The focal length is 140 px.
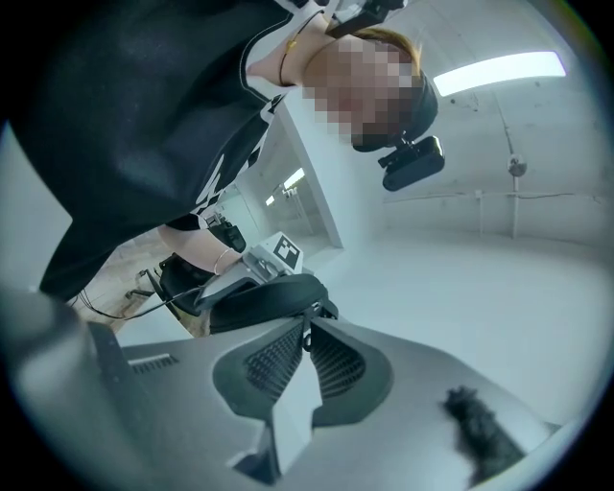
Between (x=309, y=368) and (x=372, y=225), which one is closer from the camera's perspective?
(x=309, y=368)

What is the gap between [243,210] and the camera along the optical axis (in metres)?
5.877

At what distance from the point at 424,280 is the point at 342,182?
132.3 centimetres

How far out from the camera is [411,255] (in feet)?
4.215

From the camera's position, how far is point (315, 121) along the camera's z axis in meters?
1.368

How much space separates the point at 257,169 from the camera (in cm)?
588.0

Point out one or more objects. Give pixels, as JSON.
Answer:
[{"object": "case", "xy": [260, 300]}]

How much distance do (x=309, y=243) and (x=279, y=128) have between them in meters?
3.215

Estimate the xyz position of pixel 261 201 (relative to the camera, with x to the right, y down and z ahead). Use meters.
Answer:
(-2.129, -1.890, 6.147)

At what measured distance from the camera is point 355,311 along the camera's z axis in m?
1.013

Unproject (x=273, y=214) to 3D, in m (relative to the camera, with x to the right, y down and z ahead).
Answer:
(-1.603, -1.358, 6.404)

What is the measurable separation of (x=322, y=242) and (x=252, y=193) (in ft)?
15.067

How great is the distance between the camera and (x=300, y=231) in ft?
15.298

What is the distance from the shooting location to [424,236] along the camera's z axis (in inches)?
57.15

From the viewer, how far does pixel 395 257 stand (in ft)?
4.541

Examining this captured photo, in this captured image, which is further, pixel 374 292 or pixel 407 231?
pixel 407 231

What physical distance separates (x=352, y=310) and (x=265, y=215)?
601.6 cm

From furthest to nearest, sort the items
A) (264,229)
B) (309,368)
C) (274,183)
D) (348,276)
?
(264,229)
(274,183)
(348,276)
(309,368)
